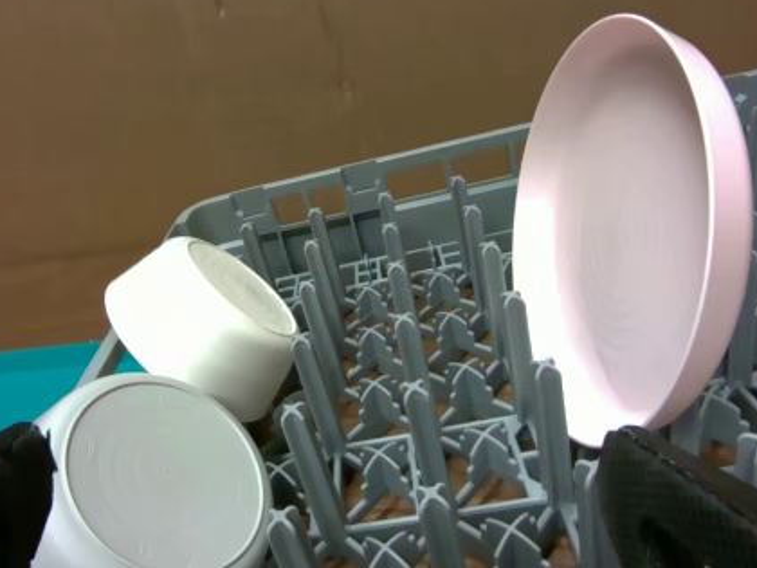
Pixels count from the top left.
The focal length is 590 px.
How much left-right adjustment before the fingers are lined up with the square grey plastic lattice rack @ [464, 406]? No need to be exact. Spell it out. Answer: right: seventy-eight millimetres
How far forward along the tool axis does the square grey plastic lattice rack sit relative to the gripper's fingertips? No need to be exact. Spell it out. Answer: one hundred ninety-one millimetres
